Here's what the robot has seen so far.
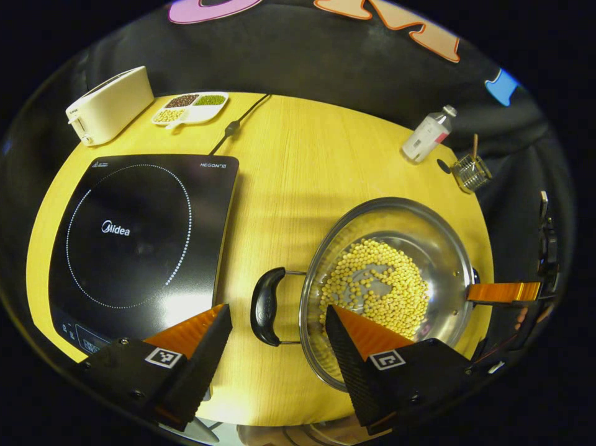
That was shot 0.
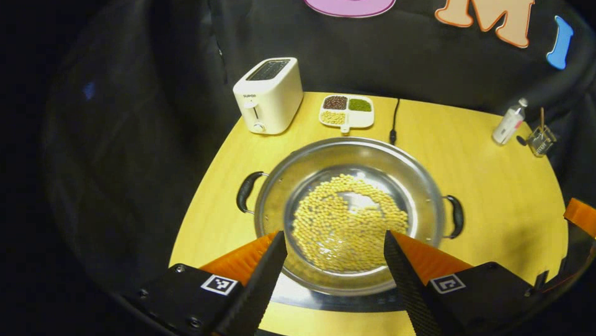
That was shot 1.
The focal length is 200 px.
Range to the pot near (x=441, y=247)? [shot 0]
23.6 cm.
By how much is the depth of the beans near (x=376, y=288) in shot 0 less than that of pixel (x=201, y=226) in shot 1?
20.7 cm.
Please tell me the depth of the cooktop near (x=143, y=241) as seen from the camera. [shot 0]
16.7 cm.
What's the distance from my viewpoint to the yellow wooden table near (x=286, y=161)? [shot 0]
30.1 cm.
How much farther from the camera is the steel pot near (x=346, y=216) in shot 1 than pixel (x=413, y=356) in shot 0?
26.6 cm.
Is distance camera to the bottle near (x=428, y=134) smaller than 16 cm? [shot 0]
No.
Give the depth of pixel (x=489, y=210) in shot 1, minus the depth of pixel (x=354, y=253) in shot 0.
5.0 cm.
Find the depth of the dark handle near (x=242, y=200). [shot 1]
45.8 cm.
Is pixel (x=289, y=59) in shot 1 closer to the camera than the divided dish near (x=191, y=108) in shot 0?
No.
